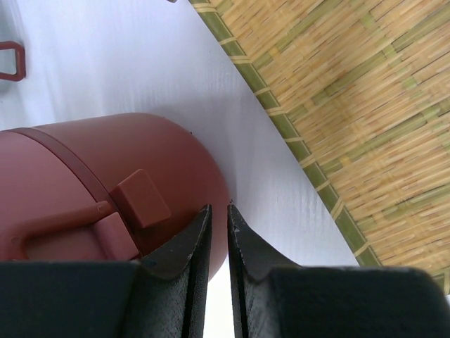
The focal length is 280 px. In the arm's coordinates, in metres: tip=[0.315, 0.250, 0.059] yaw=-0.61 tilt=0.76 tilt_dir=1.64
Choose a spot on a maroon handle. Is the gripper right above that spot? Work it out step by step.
Maroon handle: pixel (21, 48)
Spot straight below the gripper: (252, 184)
Gap right in the image ≈ -0.250 m
Gap up in the image ≈ 0.095 m
Image right, in the arm's axes = (cos(yaw), sin(yaw)) = (cos(-0.61), sin(-0.61)) = (0.820, -0.573)
Image up, in the arm's axes = (-sin(yaw), cos(yaw)) = (0.573, 0.820)
Move = gap right * image right + gap up * image up = -0.250 * (0.820, -0.573) + 0.095 * (0.573, 0.820) = (-0.151, 0.221) m
Goal = tip + move = (0.315, 0.250) + (-0.151, 0.221) = (0.164, 0.471) m
Distance to move = sqrt((-0.151)^2 + 0.221^2) = 0.268 m
Lined up (within 0.02 m)? 0.268 >= 0.02, so no
